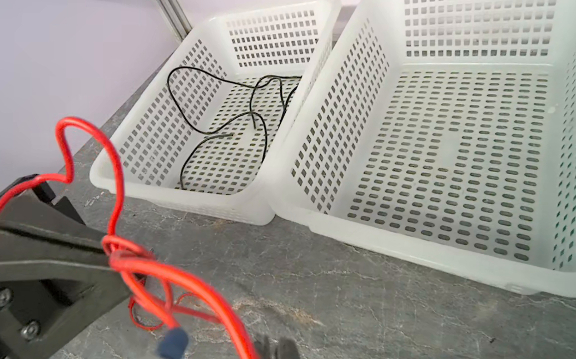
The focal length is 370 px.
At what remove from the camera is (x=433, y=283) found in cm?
36.4

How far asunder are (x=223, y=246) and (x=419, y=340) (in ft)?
0.777

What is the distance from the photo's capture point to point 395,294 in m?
0.369

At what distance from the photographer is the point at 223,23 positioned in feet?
2.034

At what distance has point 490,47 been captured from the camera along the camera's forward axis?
0.471 m

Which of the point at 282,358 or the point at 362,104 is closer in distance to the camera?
the point at 282,358

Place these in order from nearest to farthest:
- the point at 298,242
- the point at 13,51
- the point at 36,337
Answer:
the point at 36,337
the point at 298,242
the point at 13,51

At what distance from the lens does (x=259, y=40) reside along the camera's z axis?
61.2cm

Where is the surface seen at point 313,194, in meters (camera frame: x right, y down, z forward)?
(0.026, 0.013, 0.402)

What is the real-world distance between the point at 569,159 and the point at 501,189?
60 mm

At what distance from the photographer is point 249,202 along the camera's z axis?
358mm

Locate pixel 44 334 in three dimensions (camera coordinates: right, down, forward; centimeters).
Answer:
(-11.4, 6.7, 17.4)

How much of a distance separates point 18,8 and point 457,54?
733 mm

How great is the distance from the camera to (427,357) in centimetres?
33.3

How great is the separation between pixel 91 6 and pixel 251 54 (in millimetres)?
377

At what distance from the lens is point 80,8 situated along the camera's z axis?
0.713 meters

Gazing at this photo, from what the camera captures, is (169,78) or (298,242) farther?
(169,78)
